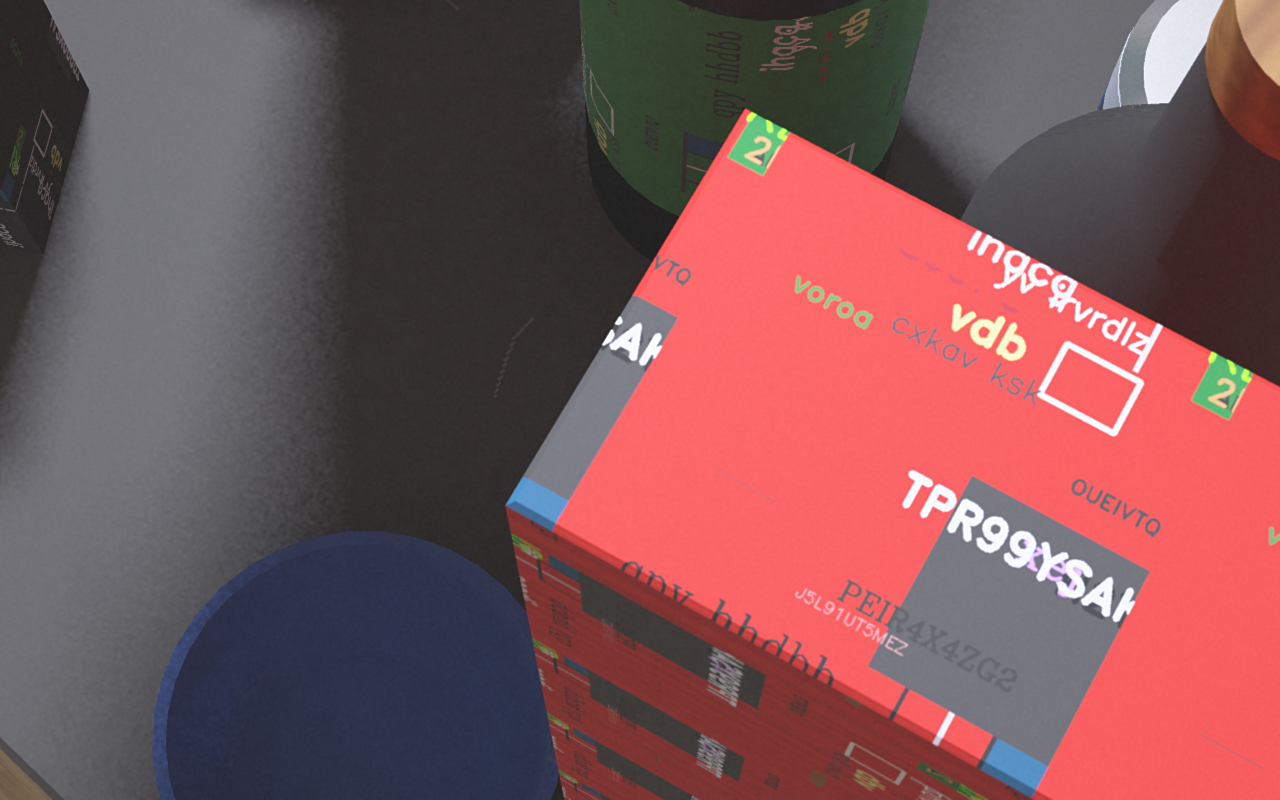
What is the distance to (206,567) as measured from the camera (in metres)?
0.59

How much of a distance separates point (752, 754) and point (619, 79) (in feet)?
0.79

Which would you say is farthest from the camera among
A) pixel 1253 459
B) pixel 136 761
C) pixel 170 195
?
pixel 170 195

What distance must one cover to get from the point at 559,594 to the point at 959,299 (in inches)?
2.35

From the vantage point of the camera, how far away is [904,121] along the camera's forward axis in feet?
2.06

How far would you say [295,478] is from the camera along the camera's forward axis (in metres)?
0.60

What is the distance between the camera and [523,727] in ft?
1.86

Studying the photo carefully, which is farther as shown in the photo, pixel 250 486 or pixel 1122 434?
pixel 250 486

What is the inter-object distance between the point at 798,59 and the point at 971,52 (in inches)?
6.12

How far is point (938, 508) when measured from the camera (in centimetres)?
26.2

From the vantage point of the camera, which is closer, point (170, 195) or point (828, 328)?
point (828, 328)

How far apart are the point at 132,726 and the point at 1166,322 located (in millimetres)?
303

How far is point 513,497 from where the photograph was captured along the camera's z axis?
0.861ft

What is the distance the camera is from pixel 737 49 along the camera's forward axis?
0.48 meters

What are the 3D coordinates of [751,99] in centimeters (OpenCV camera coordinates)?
(2.3, -6.1, 50.7)

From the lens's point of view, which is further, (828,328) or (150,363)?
(150,363)

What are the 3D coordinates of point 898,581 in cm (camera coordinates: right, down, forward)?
(2.7, 1.9, 25.9)

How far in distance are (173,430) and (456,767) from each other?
0.11 m

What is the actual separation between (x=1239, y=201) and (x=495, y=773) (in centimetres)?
28.6

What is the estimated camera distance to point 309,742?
0.58 metres

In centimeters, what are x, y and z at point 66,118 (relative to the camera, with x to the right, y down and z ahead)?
(-14.2, -7.0, 61.6)

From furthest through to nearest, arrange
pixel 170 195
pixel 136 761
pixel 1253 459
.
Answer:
pixel 170 195
pixel 136 761
pixel 1253 459

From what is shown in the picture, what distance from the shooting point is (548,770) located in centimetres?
54.6
